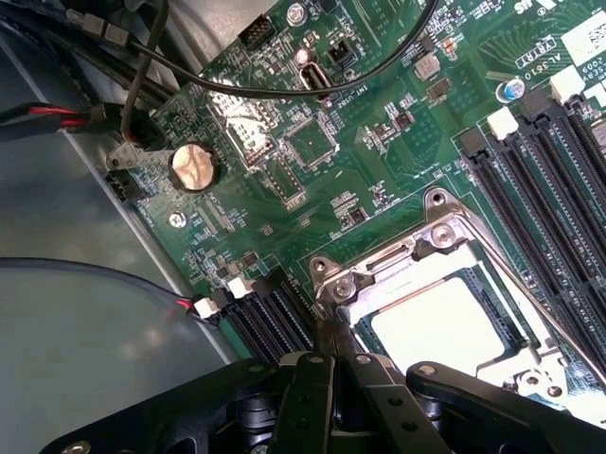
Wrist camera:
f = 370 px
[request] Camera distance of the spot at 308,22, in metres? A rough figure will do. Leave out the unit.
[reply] 0.14
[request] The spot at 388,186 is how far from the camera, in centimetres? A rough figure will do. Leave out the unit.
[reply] 15
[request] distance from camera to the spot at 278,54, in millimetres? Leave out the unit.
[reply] 145
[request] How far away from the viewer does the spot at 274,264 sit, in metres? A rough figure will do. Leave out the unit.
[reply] 0.17
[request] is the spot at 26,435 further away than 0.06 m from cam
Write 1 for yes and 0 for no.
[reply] 1
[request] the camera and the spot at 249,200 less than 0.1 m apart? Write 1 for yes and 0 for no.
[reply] 0
